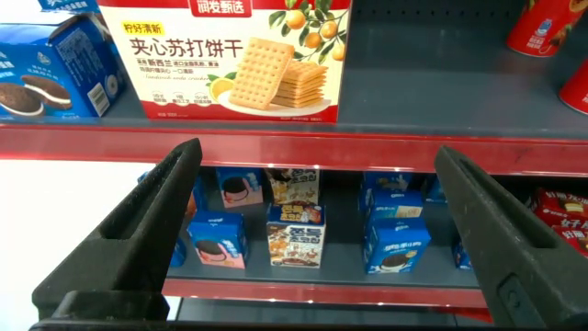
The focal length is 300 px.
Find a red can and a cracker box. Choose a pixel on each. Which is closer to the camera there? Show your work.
Red can: at (549, 17), depth ≈ 39.6 cm
Cracker box: at (297, 221), depth ≈ 56.6 cm
Depths: 39.6 < 56.6
Answer: red can
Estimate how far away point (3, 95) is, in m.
0.310
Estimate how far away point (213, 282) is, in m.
0.665
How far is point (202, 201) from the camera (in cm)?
76.9
